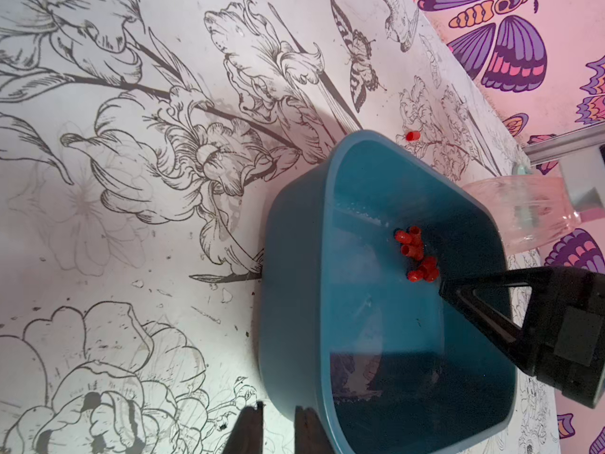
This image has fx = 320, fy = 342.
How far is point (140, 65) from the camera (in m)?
0.17
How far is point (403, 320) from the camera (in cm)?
28.0
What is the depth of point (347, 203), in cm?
24.6
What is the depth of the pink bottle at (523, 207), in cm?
31.2
